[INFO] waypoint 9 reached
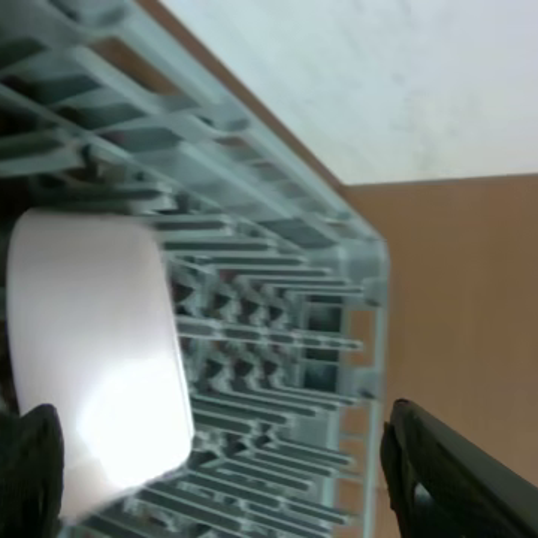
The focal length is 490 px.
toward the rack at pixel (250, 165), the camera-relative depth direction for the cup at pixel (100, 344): farther
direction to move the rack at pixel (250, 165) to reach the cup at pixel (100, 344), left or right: left
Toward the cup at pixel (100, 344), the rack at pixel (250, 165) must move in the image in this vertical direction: down.
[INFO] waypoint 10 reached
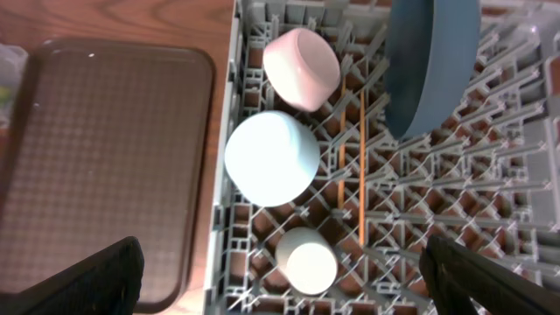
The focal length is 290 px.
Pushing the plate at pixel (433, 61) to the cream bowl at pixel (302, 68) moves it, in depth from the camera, farther
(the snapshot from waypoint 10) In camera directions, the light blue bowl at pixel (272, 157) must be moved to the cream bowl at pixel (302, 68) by 37mm to the right, 112mm up and 45mm forward.
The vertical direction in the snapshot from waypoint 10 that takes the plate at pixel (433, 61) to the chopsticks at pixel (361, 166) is down.
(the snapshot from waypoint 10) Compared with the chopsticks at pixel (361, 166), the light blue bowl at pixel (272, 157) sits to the left in the photo.
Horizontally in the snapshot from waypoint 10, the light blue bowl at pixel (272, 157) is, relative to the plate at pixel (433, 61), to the left.
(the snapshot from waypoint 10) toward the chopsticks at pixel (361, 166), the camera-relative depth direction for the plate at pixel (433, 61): farther
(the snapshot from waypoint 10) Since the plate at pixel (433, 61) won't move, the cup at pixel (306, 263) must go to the right in the image to meet it.
